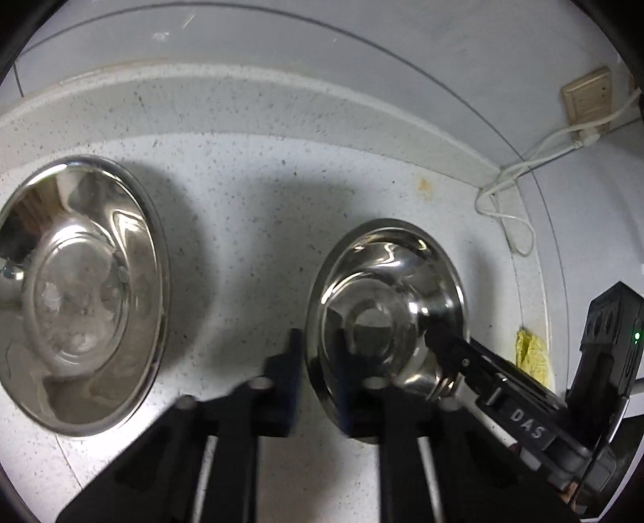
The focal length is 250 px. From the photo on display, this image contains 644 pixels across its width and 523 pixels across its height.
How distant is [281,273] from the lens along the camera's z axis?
126mm

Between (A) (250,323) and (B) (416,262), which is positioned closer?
(A) (250,323)

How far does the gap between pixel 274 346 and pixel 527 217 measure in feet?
1.271

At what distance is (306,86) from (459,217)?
20.3 centimetres

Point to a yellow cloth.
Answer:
[531,355]

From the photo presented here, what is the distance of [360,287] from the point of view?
150 mm

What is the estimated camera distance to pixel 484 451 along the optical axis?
4.2cm

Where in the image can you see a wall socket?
[587, 100]

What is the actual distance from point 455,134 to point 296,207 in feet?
0.507

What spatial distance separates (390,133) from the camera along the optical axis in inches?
6.24

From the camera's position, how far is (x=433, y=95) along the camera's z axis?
12.2 centimetres

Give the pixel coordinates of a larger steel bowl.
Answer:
[80, 293]

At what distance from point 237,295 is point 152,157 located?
0.293 feet

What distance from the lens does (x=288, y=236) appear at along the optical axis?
0.432 feet

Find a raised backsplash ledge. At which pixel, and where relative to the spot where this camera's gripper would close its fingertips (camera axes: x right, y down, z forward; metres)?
(281, 105), offset (-0.020, -0.127, -0.014)

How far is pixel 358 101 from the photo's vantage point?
124 mm

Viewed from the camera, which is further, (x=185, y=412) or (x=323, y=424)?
(x=323, y=424)

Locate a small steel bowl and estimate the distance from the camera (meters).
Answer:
[387,305], 0.155 meters

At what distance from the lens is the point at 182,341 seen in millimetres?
97

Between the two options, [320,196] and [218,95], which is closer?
[218,95]

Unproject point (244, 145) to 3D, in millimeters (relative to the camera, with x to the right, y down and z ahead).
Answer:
(-44, -73, 129)

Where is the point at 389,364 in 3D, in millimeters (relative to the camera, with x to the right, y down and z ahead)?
(46, 63, 150)
